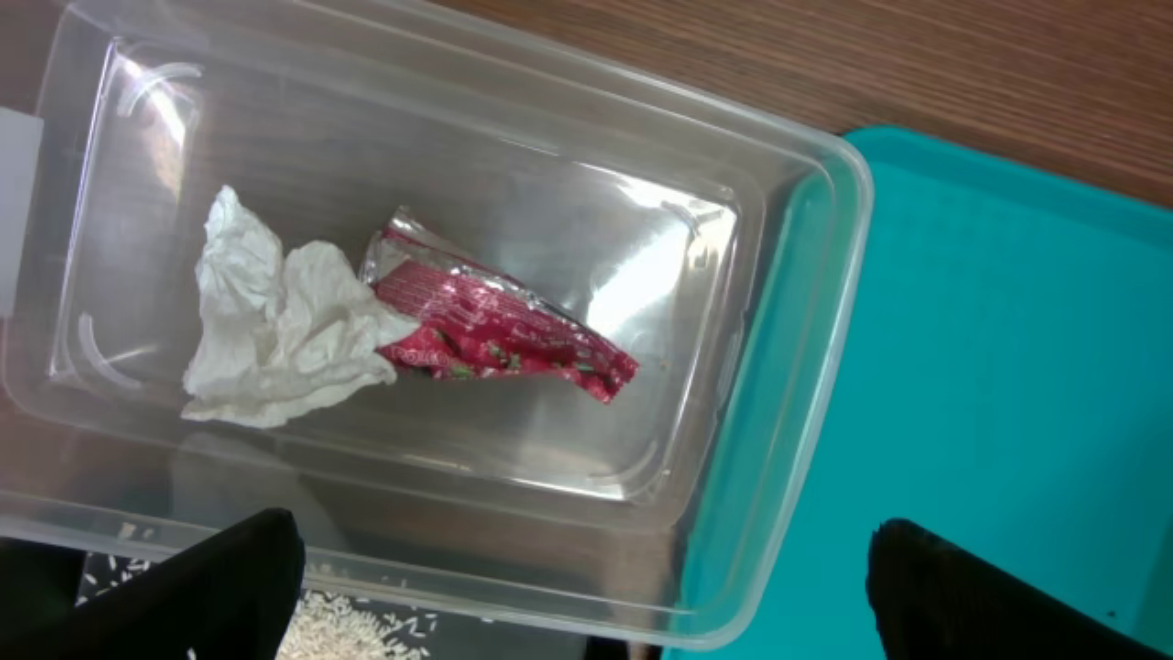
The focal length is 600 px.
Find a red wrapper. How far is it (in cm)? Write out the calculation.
Position in the image: (495, 332)
Opposite edges: (458, 376), (519, 282)
Apparent span = √((519 - 458)² + (376 - 282)²) = 112 px
True span ≈ 5.0 cm
Depth = focal length × true span / apparent span = 600 × 5.0 / 112 = 26.8 cm
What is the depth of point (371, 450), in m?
0.29
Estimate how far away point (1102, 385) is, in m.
0.33
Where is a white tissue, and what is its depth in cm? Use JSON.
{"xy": [299, 323], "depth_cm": 23.8}
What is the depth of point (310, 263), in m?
0.24
